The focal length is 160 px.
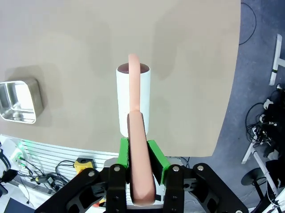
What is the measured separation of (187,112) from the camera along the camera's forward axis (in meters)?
0.398

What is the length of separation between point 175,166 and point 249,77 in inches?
50.74

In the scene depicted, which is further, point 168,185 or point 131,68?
point 131,68

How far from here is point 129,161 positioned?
12.5cm

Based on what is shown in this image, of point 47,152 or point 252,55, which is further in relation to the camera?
point 252,55

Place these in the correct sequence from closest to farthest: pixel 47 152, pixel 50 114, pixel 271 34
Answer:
pixel 50 114 < pixel 47 152 < pixel 271 34

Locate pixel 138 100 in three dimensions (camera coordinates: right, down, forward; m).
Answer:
(-0.005, -0.010, 0.177)

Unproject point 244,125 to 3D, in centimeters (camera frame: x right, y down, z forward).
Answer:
(92.4, 15.3, 125.9)

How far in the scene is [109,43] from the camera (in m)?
0.337

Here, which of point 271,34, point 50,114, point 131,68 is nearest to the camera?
point 131,68

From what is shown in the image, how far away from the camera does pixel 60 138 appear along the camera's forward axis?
468 mm

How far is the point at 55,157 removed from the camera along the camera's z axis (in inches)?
28.22

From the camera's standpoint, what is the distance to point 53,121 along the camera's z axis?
0.440 metres

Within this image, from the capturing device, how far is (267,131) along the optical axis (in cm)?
112.0

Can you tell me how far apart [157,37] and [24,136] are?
0.567m

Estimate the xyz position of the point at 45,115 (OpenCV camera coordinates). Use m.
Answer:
(-0.300, 0.020, 0.435)

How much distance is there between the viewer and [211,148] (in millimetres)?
443

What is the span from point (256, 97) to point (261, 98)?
2.88 inches

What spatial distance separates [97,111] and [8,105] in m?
0.339

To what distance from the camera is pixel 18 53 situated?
13.85 inches

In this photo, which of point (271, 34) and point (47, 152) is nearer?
point (47, 152)

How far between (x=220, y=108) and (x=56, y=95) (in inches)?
17.32

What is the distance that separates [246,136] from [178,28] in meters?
1.412
